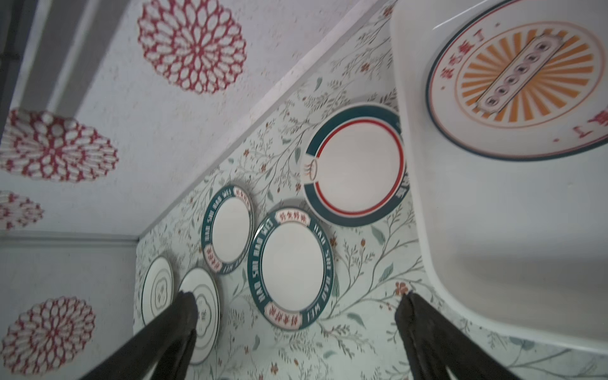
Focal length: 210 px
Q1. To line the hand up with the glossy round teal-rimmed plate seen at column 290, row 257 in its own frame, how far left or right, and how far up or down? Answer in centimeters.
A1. 2.2 to the left and 18.7 down

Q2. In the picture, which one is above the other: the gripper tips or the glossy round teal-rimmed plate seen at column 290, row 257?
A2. the glossy round teal-rimmed plate seen at column 290, row 257

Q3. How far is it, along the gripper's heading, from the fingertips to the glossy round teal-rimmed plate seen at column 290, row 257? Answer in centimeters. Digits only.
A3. 22.3

